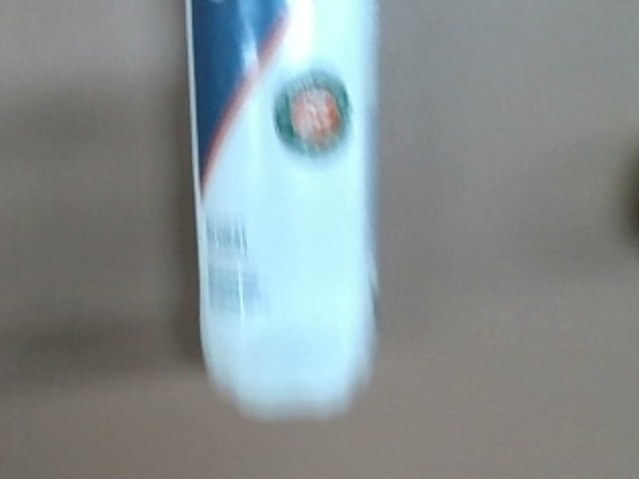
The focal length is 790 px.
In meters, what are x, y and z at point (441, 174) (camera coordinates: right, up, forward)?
(0.053, 0.028, 0.358)

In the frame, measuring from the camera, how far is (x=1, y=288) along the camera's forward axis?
0.334 metres

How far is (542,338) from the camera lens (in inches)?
15.04

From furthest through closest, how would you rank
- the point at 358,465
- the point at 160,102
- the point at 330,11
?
1. the point at 358,465
2. the point at 160,102
3. the point at 330,11

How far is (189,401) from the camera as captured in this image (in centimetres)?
36.0

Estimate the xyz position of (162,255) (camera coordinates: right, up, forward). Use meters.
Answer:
(-0.070, -0.007, 0.344)

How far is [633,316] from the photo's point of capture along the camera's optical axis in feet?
1.269

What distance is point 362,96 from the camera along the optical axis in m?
0.284

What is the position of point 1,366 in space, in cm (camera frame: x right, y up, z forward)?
(-14.6, -5.8, 34.2)

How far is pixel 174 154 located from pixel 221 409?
12.1cm

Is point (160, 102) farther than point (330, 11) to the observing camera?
Yes

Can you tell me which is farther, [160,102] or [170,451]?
[170,451]

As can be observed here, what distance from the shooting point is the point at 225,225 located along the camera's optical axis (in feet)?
0.935

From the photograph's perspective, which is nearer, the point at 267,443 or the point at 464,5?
the point at 464,5

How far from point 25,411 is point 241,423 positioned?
102mm

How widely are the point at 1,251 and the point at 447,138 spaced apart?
20.3 centimetres

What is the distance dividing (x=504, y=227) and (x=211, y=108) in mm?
155

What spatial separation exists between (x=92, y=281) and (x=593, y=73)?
237 millimetres

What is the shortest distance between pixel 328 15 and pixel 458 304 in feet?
0.522

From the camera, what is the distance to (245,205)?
280mm

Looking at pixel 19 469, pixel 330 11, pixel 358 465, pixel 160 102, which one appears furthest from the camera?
pixel 358 465

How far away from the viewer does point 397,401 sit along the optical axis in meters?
0.377

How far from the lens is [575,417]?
39.3 centimetres
